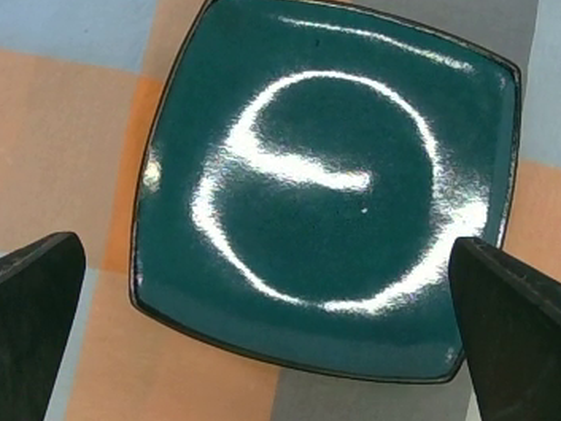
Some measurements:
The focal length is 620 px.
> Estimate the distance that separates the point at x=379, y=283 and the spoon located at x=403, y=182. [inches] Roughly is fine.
No spoon in this image.
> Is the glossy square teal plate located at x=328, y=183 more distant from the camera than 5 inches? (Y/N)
Y.
